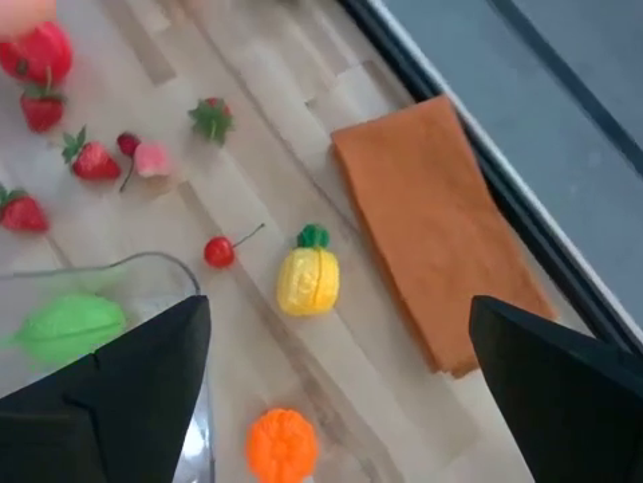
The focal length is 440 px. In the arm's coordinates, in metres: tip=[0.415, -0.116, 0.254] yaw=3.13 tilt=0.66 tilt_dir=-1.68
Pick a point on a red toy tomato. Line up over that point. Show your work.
Red toy tomato: at (35, 54)
Where the gripper would land: (301, 358)
Gap right in the picture ~ -0.230 m
Gap up in the picture ~ 0.239 m
Picture right, in the arm's axes = (cos(yaw), sin(yaw)) = (cos(3.13), sin(3.13)) = (-1.000, 0.012)
Picture up, in the arm's axes = (-sin(yaw), cos(yaw)) = (-0.012, -1.000)
Move = gap right * picture right + gap up * picture up = -0.230 * (-1.000, 0.012) + 0.239 * (-0.012, -1.000) = (0.227, -0.242) m
Goal = tip + move = (0.415, -0.116) + (0.227, -0.242) = (0.642, -0.358) m
Distance to move = sqrt(0.227**2 + (-0.242)**2) = 0.332 m
Lined up already (within 0.02 m)? 0.332 >= 0.02, so no
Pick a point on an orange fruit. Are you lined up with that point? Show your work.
Orange fruit: at (281, 448)
Where the gripper would land: (301, 358)
Gap right in the picture ~ -0.015 m
Gap up in the picture ~ -0.063 m
Picture right, in the arm's axes = (cos(yaw), sin(yaw)) = (cos(3.13), sin(3.13)) = (-1.000, 0.012)
Picture up, in the arm's axes = (-sin(yaw), cos(yaw)) = (-0.012, -1.000)
Move = gap right * picture right + gap up * picture up = -0.015 * (-1.000, 0.012) + (-0.063) * (-0.012, -1.000) = (0.016, 0.063) m
Goal = tip + move = (0.415, -0.116) + (0.016, 0.063) = (0.431, -0.053) m
Distance to move = sqrt(0.016**2 + 0.063**2) = 0.065 m
Lined up (within 0.02 m)? 0.065 >= 0.02, so no
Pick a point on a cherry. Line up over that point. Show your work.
Cherry: at (220, 250)
Where the gripper would land: (301, 358)
Gap right in the picture ~ -0.069 m
Gap up in the picture ~ 0.083 m
Picture right, in the arm's axes = (cos(yaw), sin(yaw)) = (cos(3.13), sin(3.13)) = (-1.000, 0.012)
Picture up, in the arm's axes = (-sin(yaw), cos(yaw)) = (-0.012, -1.000)
Move = gap right * picture right + gap up * picture up = -0.069 * (-1.000, 0.012) + 0.083 * (-0.012, -1.000) = (0.068, -0.084) m
Goal = tip + move = (0.415, -0.116) + (0.068, -0.084) = (0.483, -0.200) m
Distance to move = sqrt(0.068**2 + (-0.084)**2) = 0.108 m
Lined up already (within 0.02 m)? 0.108 >= 0.02, so no
